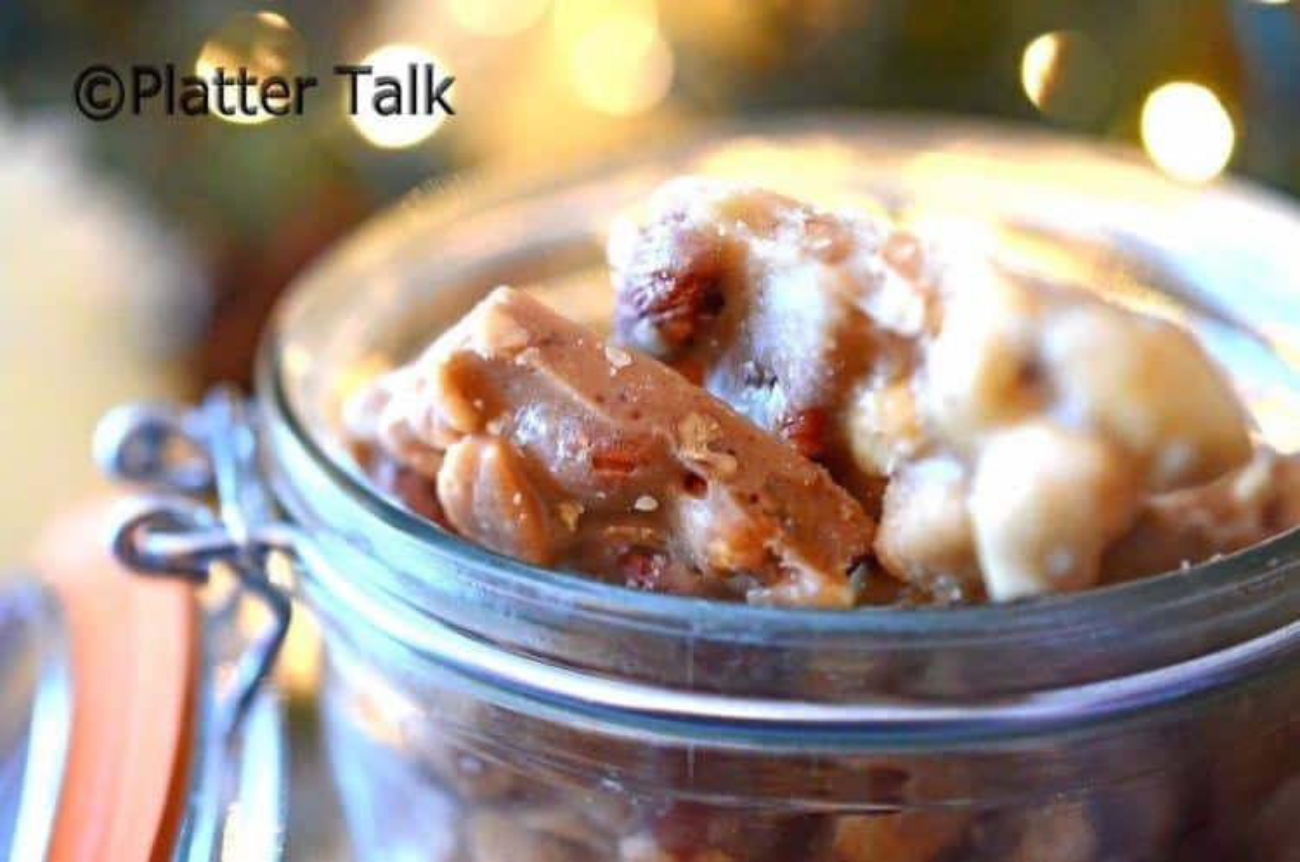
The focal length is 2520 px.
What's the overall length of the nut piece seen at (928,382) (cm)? about 4.8 centimetres
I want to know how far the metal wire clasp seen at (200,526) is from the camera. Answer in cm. about 23.4 centimetres
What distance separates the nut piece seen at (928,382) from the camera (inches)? about 7.4 inches
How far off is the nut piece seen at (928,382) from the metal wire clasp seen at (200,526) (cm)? about 7.9 centimetres
